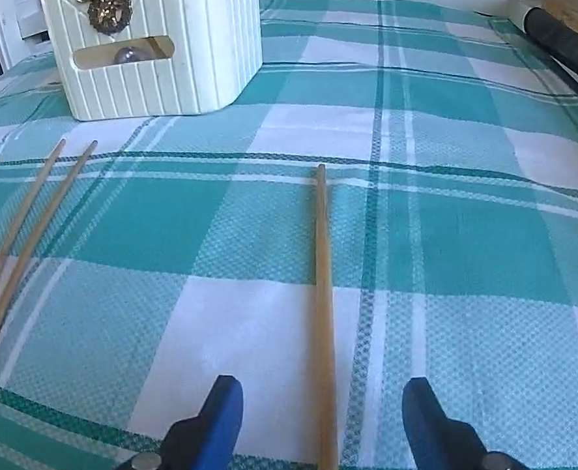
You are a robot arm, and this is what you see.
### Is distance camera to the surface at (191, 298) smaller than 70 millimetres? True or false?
false

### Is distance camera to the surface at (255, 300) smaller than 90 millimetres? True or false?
false

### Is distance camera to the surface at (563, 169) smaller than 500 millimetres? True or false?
true

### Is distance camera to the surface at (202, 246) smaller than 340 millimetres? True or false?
true

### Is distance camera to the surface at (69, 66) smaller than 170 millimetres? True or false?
false

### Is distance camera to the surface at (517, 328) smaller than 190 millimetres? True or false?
true

